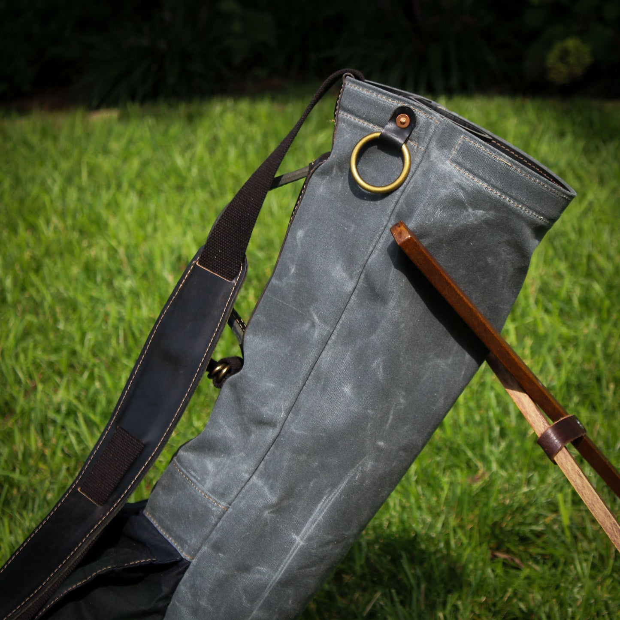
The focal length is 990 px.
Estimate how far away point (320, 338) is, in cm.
80.8
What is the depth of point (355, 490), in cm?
82.5
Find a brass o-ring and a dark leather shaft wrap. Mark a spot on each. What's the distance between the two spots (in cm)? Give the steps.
Brass o-ring: pixel (377, 187), depth ~ 77.9 cm
Dark leather shaft wrap: pixel (561, 435), depth ~ 76.8 cm
Gap in the image plane ~ 24.0 cm
Depth gap = 77.9 - 76.8 = 1.1 cm
Distance = sqrt(gap in the image plane**2 + depth gap**2) = sqrt(24.0**2 + 1.1**2) = 24.0 cm
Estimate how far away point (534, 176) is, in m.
0.762
